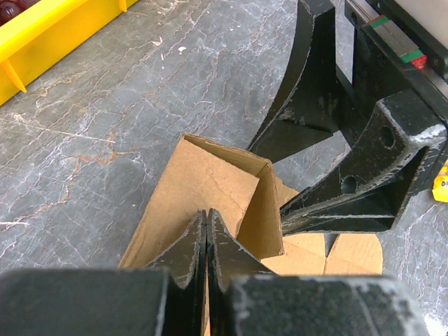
(1) Looking across the image horizontally, which side of the yellow tray at x=7, y=59 are the gripper fingers on?
Solution: right
(2) Find the box at x=207, y=174 in the image. Is the yellow tray at x=7, y=59 to the right or left of it?
Solution: left
(3) If someone slid the box at x=207, y=174 over to the yellow tray at x=7, y=59, would it travel up or down in the frame?
Solution: up
